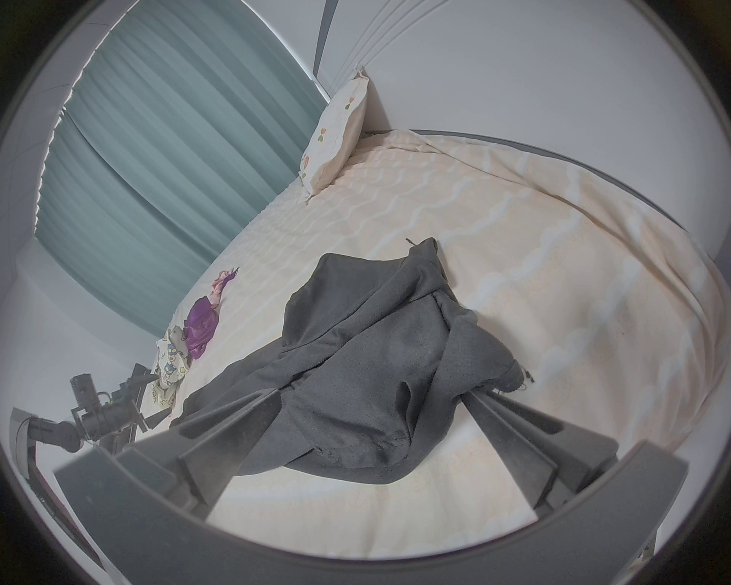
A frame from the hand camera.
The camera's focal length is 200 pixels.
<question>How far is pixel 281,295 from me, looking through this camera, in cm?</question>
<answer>About 34.4 cm</answer>
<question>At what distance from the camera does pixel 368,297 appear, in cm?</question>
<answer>About 20.1 cm</answer>
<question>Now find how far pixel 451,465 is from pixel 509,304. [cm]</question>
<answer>About 12.6 cm</answer>
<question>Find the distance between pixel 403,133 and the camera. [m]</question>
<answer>About 0.457 m</answer>
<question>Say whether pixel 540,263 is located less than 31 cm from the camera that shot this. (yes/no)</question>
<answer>Yes</answer>
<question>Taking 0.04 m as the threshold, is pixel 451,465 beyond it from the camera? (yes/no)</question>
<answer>Yes</answer>
